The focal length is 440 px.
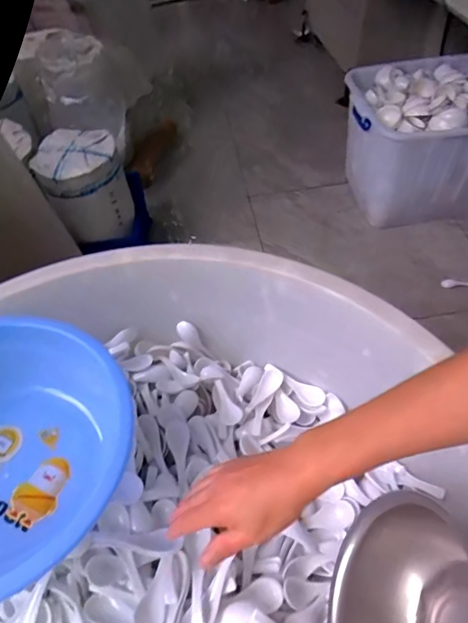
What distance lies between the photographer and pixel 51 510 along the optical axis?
0.533 meters

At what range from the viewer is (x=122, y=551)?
1.776 ft

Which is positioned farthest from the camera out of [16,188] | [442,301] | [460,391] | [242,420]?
[442,301]

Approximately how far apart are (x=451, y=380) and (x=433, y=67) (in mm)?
1691

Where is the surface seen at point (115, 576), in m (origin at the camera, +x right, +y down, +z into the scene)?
(-0.143, 0.322, 0.533)

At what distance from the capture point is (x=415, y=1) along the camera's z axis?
1616 mm

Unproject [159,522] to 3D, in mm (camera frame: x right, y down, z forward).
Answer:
(-97, 274, 570)

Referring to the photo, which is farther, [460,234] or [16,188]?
[460,234]

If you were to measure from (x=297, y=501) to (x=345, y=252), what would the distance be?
51.00 inches

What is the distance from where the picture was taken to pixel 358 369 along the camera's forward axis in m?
0.659

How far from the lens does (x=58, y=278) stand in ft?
2.164

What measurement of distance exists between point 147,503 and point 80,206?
0.993 m

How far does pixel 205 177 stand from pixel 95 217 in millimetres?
771

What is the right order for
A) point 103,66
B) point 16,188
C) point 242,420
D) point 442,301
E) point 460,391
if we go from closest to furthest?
point 460,391 → point 242,420 → point 16,188 → point 442,301 → point 103,66

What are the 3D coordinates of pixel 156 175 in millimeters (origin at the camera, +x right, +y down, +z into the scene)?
(-344, -603, 1937)

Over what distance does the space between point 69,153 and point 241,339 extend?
0.885m

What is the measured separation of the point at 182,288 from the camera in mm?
713

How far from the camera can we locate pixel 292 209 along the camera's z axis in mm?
1806

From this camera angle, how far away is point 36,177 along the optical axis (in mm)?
1289

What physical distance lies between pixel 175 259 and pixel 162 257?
0.068ft

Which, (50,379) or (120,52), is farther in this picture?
(120,52)

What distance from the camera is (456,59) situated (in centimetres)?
163.2

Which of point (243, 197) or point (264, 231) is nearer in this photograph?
point (264, 231)
